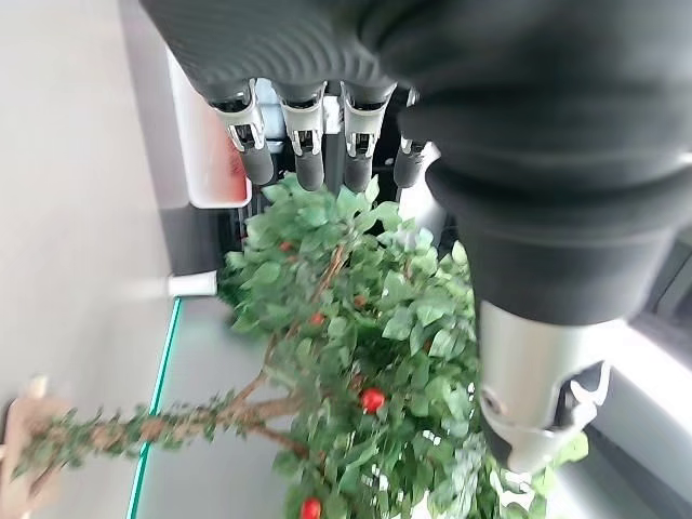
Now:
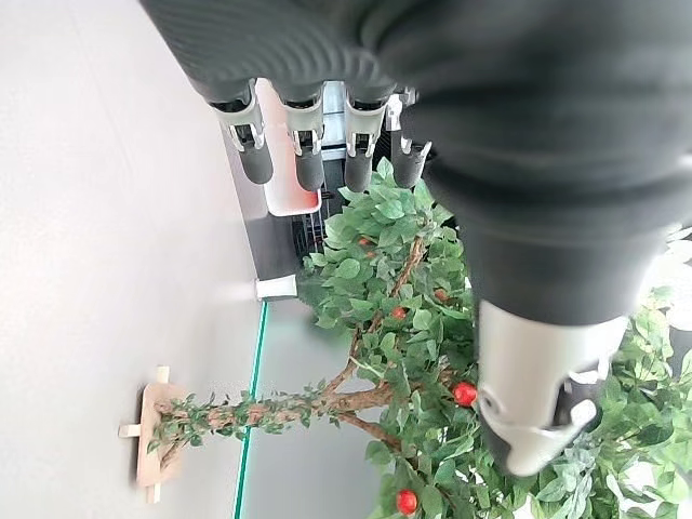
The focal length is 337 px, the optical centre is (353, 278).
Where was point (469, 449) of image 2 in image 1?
[374, 453]
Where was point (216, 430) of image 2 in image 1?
[102, 450]
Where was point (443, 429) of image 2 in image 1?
[351, 436]
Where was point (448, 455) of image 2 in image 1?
[353, 461]
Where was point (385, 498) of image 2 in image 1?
[289, 509]
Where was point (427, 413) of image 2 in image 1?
[336, 420]
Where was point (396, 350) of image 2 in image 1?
[311, 357]
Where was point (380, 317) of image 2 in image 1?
[297, 323]
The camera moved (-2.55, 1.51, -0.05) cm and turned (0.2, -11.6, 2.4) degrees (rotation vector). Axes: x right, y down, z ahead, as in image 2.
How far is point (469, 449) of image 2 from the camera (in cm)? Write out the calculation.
In image 1: (374, 453)
Lens distortion: small
With the camera's turn undone = (374, 453) rotated by (-0.2, 11.6, -2.4) degrees = (452, 458)
Parallax in x = 452 − 469 = -17 px
Pixels from centre = 452 − 353 = 99 px
Depth = (focal length × move right − pixels from centre × move ahead) / parallax = (337 × (-2.55) − 99 × (-0.05)) / (-17) = (-859.35 − (-4.95)) / (-17) = -854.4 / (-17) = 50.3 cm
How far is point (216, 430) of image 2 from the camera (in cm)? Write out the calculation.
In image 1: (102, 450)
Lens distortion: small
With the camera's turn undone = (102, 450) rotated by (-0.2, 11.6, -2.4) degrees = (201, 440)
Parallax in x = 201 − 216 = -15 px
Pixels from centre = 201 − 353 = -152 px
Depth = (focal length × move right − pixels from centre × move ahead) / parallax = (337 × (-2.55) − (-152) × (-0.05)) / (-15) = (-859.35 − 7.6) / (-15) = -866.95 / (-15) = 57.8 cm
